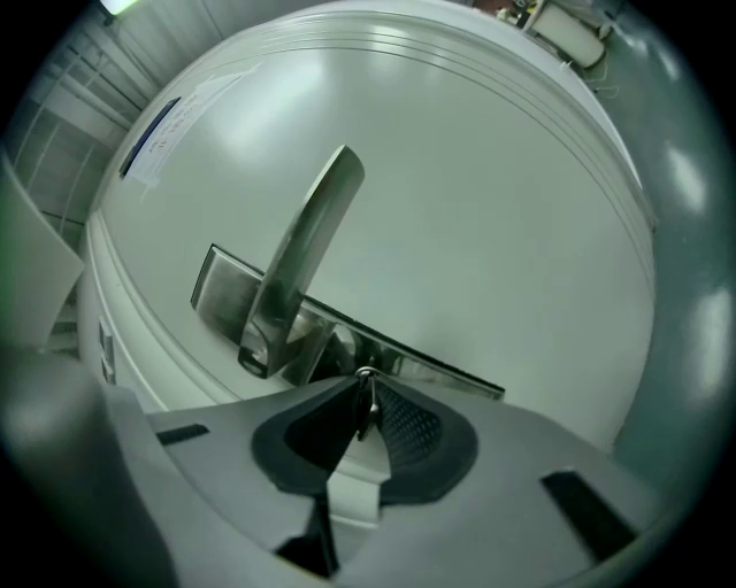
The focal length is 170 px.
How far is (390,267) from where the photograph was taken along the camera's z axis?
0.461 feet

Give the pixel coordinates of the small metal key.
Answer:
(363,393)

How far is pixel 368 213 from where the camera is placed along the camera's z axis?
143 mm

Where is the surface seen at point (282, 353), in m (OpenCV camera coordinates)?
(-0.051, 0.037, 0.093)

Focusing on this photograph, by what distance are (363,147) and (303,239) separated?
144 millimetres

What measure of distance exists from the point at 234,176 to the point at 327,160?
11.2 centimetres

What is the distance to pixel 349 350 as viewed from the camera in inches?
4.92

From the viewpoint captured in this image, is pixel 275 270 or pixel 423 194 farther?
pixel 423 194

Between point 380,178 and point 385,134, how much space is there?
0.062 m

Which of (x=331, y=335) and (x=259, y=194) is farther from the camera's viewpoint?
(x=259, y=194)

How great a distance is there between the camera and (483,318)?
0.138 meters

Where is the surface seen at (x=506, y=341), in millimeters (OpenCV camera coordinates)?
(132, 49, 137)

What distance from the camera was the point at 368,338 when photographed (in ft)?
0.413

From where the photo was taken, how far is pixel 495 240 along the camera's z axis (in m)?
0.142

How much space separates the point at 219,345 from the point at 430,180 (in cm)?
26.3

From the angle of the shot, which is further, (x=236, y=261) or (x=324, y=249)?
(x=236, y=261)

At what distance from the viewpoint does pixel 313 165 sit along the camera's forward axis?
0.146m

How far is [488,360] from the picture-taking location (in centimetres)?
13.6
